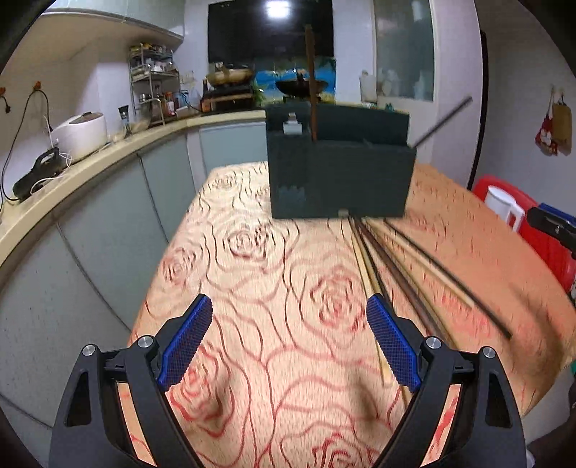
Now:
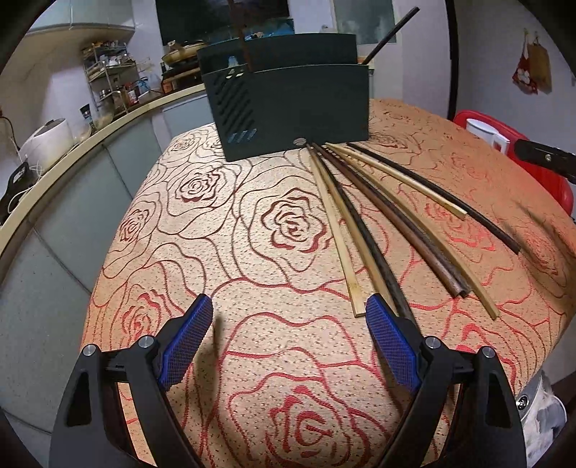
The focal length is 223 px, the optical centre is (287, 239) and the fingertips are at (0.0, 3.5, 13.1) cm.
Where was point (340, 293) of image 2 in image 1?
[372, 367]
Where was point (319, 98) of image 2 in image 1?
[369, 177]
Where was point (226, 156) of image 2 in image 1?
[273, 213]
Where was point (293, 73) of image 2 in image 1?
[351, 151]
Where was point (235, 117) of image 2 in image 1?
[291, 182]
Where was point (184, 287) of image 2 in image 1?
[241, 346]
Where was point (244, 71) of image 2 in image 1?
[308, 140]
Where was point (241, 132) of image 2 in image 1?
[293, 196]
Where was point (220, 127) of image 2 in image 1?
[275, 188]
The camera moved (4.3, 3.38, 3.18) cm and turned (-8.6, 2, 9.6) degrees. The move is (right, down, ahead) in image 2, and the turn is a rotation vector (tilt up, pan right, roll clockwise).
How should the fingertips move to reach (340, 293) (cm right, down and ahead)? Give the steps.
Same point in image 1: (372, 367)
Lens distortion: too large to triangulate
Estimated depth: about 12.9 cm
Right of the camera: about 3.2 cm
Down from the camera: about 3.3 cm
Offset = (right, down, depth) - fingertips = (3.2, 3.3, 12.9) - (0.0, 3.5, 13.1) = (3.2, -0.2, -0.2) cm
Would the fingertips close on that exact spot? maybe
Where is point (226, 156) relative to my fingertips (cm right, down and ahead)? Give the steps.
Same point in image 1: (273, 213)
Lens distortion: too large to triangulate
Estimated depth: about 27.8 cm
Right of the camera: about -8.2 cm
Down from the camera: about -11.1 cm
Offset = (right, down, depth) - fingertips = (-8.2, -11.1, 27.8) - (0.0, 3.5, 13.1) = (-8.2, -14.6, 14.7) cm
Would the fingertips close on that exact spot? no
